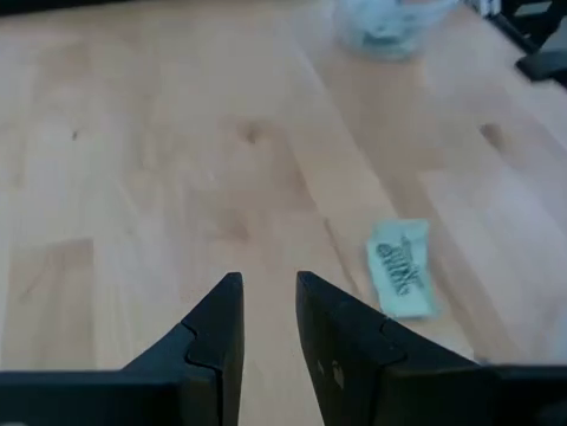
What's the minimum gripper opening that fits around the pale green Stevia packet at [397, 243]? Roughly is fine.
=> 3 centimetres
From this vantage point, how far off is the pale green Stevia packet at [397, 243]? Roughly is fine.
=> 22 centimetres
